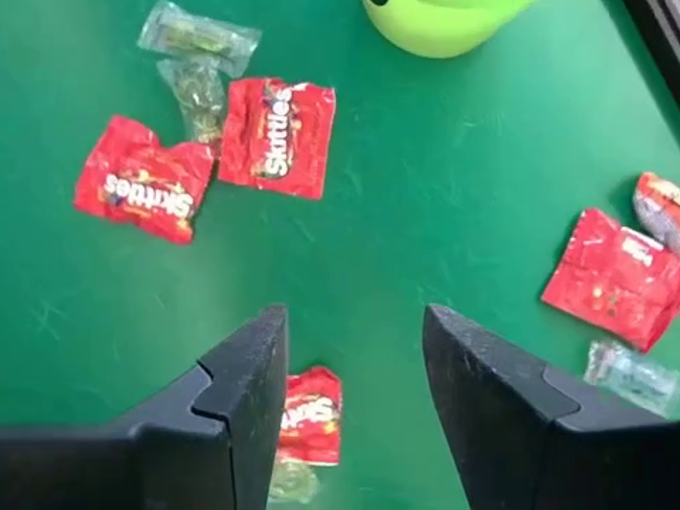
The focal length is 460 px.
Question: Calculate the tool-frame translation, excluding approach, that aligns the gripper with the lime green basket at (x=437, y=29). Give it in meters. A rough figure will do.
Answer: 0.06 meters right and 0.09 meters up.

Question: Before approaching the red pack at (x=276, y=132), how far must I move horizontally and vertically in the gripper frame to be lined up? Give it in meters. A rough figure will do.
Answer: 0.04 meters left and 0.02 meters up.

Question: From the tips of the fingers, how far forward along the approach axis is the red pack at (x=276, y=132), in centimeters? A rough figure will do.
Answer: 23 centimeters.

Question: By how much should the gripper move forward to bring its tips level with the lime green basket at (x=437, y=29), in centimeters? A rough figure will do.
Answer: 23 centimeters.

